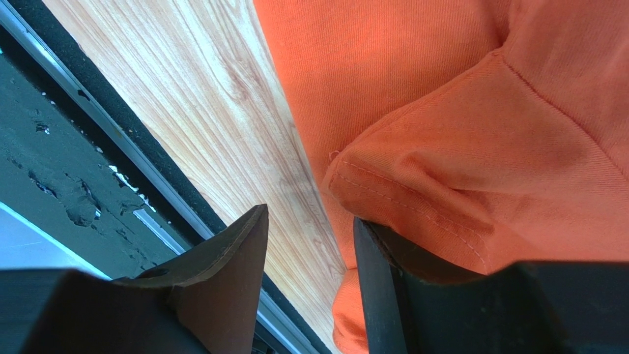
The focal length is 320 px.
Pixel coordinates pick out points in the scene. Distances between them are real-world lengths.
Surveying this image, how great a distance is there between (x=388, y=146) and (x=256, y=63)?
5.8 cm

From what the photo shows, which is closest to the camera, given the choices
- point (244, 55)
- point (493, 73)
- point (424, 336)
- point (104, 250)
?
point (424, 336)

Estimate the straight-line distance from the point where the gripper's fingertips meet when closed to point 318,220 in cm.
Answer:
3.0

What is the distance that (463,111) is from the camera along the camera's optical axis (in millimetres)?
104

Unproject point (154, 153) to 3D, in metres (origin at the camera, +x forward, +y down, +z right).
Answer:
(0.193, -0.014, -0.096)

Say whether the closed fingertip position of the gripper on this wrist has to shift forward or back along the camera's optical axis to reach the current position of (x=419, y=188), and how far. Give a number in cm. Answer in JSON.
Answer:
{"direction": "back", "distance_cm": 2.8}

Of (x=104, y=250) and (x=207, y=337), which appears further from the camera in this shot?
(x=104, y=250)

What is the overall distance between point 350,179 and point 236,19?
2.86 inches

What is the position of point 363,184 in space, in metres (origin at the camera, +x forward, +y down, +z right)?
(0.129, 0.004, 0.022)

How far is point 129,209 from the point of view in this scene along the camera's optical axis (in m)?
0.202

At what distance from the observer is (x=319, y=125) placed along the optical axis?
0.423 feet

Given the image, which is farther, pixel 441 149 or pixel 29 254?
pixel 29 254

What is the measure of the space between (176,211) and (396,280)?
0.587 ft

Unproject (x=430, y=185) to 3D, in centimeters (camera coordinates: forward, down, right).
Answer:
(11.9, 0.4, 4.5)

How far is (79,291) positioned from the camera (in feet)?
0.117

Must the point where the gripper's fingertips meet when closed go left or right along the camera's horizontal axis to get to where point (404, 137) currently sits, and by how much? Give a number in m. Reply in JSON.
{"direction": "right", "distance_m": 0.034}

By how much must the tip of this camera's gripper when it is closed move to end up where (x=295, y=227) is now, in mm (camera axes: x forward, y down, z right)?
(38, 14, -8)

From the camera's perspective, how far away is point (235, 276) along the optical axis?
0.090 metres

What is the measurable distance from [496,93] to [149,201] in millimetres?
190

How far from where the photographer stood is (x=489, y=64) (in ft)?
0.311

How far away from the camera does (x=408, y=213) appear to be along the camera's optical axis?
13.0 centimetres

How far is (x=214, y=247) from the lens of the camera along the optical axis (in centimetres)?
9.4

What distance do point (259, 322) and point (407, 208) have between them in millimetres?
227

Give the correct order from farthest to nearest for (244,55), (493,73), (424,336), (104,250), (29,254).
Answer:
(29,254) → (104,250) → (244,55) → (493,73) → (424,336)

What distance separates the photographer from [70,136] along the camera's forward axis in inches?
6.52

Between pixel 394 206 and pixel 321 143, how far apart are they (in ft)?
0.132

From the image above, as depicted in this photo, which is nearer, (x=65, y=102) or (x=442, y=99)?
(x=442, y=99)
